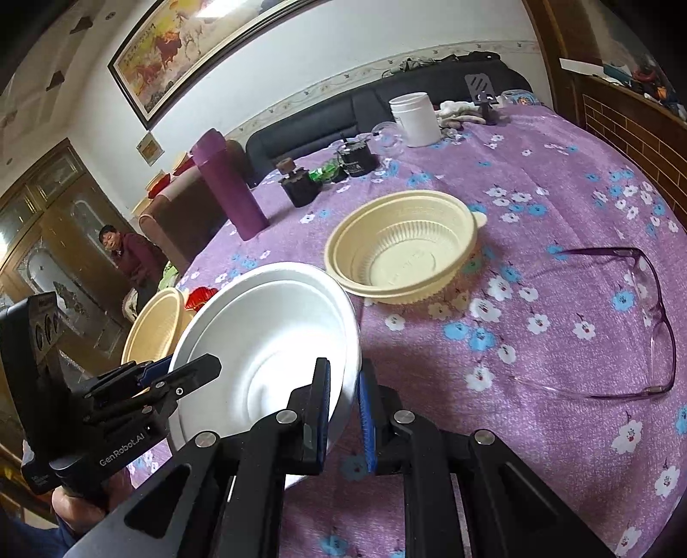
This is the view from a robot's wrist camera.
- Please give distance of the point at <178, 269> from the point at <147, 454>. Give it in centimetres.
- Roughly 148.0 cm in a straight line.
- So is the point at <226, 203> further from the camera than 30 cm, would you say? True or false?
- true
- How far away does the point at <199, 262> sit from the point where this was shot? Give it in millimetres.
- Maybe 521 mm.
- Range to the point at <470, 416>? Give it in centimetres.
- 15.1 cm.
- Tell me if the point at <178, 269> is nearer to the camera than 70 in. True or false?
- true
